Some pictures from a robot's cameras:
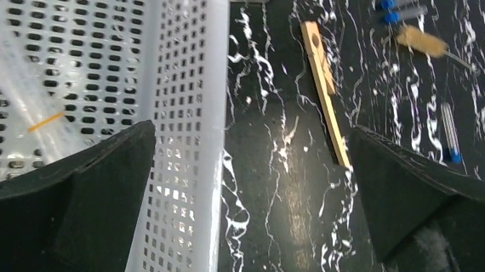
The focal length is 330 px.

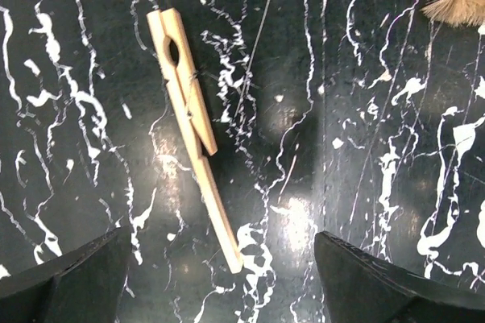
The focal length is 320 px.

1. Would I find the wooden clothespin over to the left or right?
Left.
